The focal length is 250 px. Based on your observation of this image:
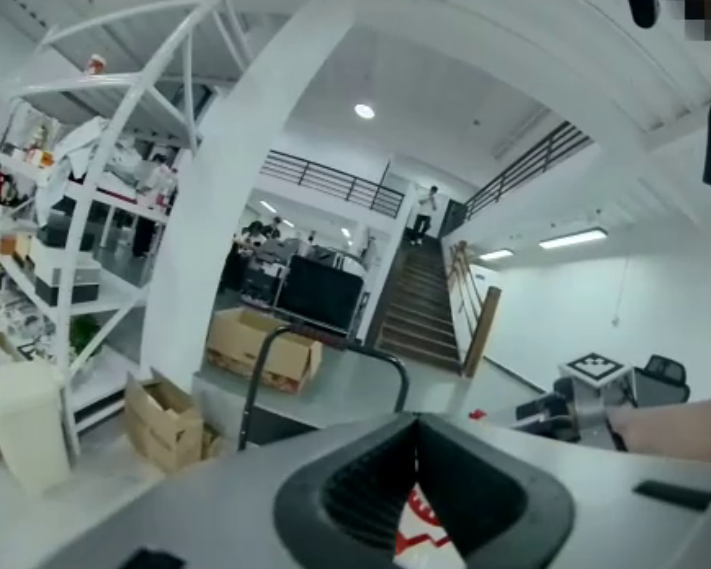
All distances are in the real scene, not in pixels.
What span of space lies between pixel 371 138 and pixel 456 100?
2981 millimetres

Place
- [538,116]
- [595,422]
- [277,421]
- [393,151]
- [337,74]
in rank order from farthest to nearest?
[393,151] > [337,74] > [538,116] > [277,421] > [595,422]

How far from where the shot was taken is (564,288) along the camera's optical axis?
9.636ft

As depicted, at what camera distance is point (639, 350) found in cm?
144.5

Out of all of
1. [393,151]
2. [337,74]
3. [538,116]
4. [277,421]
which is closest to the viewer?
[277,421]

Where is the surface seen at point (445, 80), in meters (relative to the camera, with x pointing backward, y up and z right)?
(-4.304, 4.528, 1.704)

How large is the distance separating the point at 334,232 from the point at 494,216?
4.96m

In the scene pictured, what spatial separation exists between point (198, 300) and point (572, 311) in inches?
162.65

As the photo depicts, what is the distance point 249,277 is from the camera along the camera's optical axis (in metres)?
3.32

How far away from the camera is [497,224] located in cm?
356.8

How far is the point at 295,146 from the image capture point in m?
7.62

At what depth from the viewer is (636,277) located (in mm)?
1693

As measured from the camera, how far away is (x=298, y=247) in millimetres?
3599

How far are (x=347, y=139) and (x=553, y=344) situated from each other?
7828 mm

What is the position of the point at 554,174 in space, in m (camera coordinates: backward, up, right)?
(-2.131, 1.348, 2.232)

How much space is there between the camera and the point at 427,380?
2.39m

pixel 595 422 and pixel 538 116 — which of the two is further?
pixel 538 116

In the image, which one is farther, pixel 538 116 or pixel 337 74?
pixel 337 74

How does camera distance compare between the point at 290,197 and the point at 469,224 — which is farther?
the point at 290,197

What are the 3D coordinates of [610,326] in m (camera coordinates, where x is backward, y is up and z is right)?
(-1.929, -0.495, 2.989)

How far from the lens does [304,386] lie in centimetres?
155.9

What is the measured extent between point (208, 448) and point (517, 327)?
473.3cm

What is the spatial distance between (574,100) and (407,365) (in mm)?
2952
